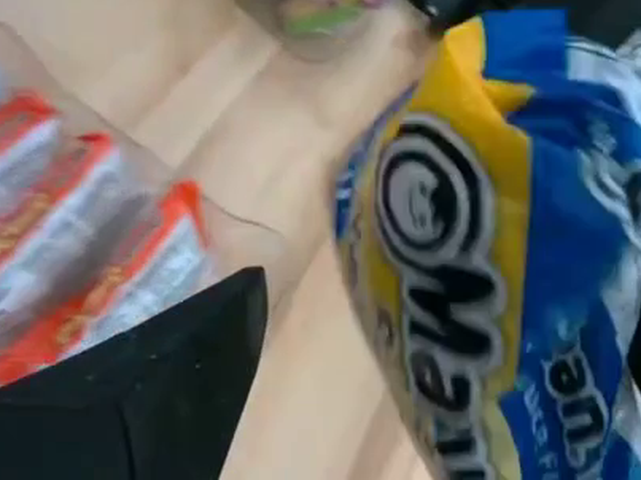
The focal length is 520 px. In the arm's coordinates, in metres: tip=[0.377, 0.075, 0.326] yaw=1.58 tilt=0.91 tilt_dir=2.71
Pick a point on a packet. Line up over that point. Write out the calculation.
Packet: pixel (509, 226)
Where the gripper would land: (445, 285)
Offset right in the picture ≈ -0.013 m, after correcting for the viewing angle (in raw pixels, the point is right of the landing spot)
Offset up in the picture ≈ -0.002 m
Picture right, in the arm's axes = (cos(yaw), sin(yaw)) = (cos(1.58), sin(1.58)) = (-0.009, 1.000)
Picture up, in the arm's axes = (-sin(yaw), cos(yaw)) = (-1.000, -0.009)
Move = offset right × picture right + offset up × picture up = -0.013 × (-0.009, 1.000) + (-0.002) × (-1.000, -0.009) = (0.002, -0.013) m
Target = tip + move = (0.377, 0.075) + (0.002, -0.013) = (0.379, 0.062) m
Length of the move = √(0.002² + (-0.013)²) = 0.013 m
Lined up before moving (within 0.02 m)? 0.013 < 0.02, so yes
